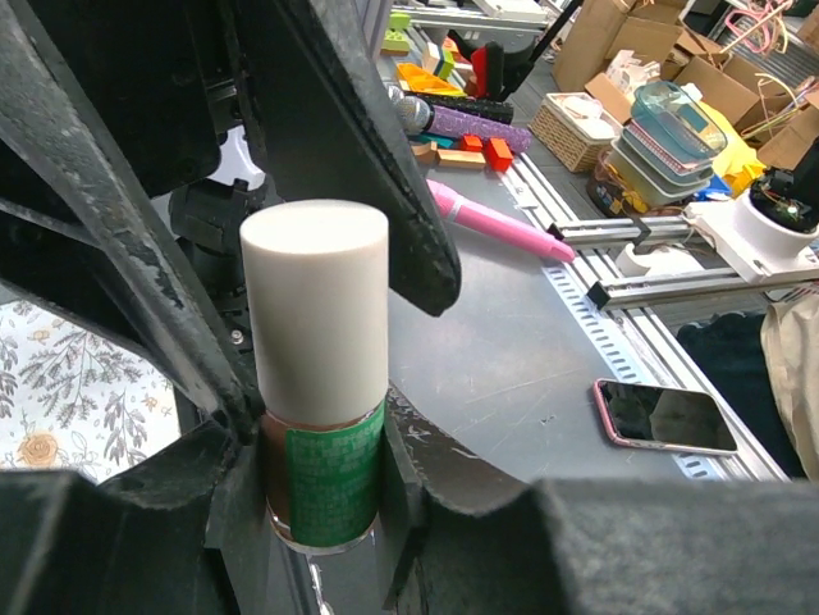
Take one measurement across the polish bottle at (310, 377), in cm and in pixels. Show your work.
Actual size ≈ 2.3 cm
Opposite edges: (257, 377), (387, 377)
Size in the image = 387 - 257 = 130 px
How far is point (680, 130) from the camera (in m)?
2.125
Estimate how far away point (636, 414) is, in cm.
59.1
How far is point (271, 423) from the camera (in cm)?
9.6
